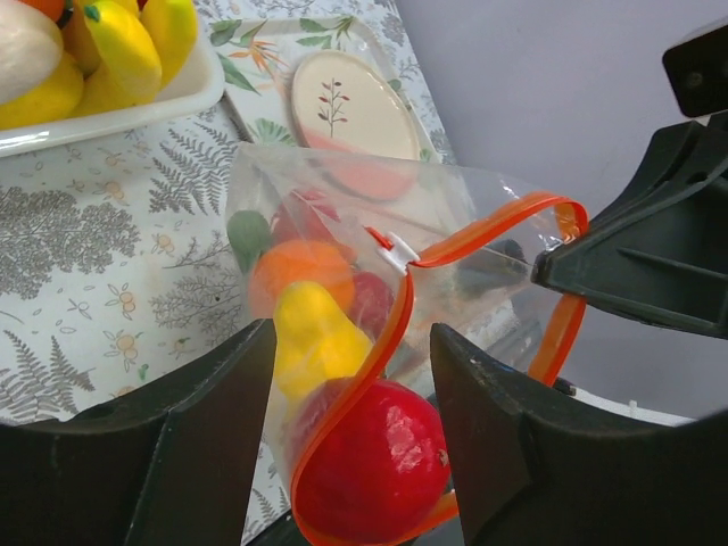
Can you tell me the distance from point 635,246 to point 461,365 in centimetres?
13.2

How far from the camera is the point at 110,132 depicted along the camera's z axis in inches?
11.22

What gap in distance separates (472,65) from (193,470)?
31.18 inches

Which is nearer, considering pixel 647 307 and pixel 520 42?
pixel 647 307

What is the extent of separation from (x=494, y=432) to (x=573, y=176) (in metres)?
0.70

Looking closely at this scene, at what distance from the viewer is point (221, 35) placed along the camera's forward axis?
0.48 metres

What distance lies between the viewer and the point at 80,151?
365 millimetres

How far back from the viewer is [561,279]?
0.18m

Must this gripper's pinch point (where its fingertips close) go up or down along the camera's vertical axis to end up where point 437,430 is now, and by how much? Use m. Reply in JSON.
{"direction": "down", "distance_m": 0.046}

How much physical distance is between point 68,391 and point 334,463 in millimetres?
250

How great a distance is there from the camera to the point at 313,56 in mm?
558

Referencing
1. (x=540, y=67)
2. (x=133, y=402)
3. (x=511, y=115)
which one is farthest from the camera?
(x=511, y=115)

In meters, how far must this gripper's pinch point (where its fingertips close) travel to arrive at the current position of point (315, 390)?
0.04

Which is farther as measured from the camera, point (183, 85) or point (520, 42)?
point (520, 42)

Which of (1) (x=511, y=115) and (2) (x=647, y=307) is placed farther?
(1) (x=511, y=115)

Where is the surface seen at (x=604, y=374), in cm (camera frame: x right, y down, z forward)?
(42.0, 16.4, 74.4)

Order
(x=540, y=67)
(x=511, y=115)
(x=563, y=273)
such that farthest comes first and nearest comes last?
(x=511, y=115) → (x=540, y=67) → (x=563, y=273)

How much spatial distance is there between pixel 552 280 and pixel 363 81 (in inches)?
20.19

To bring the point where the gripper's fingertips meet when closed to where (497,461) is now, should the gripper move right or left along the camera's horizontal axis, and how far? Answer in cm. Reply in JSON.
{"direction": "right", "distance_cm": 2.7}

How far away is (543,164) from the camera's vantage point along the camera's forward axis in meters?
0.70

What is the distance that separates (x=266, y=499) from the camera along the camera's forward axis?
1.305ft

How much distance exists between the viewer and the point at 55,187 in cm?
34.7

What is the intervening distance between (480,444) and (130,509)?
63 millimetres

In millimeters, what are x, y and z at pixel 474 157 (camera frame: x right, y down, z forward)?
(207, -207, 769)

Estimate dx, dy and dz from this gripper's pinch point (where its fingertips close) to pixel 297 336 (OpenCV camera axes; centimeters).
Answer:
(-2.3, 0.7, 3.8)

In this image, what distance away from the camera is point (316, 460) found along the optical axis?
173 millimetres

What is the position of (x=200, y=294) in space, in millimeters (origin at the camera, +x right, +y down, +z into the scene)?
(-140, 15, 405)
